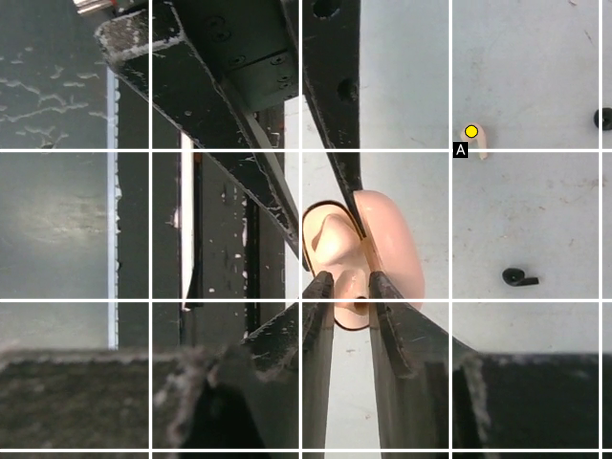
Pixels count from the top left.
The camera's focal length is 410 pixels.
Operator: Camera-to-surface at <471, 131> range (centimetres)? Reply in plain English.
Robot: 33.9 cm or so.
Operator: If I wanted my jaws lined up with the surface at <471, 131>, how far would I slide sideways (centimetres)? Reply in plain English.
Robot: 10.0 cm right, approximately.
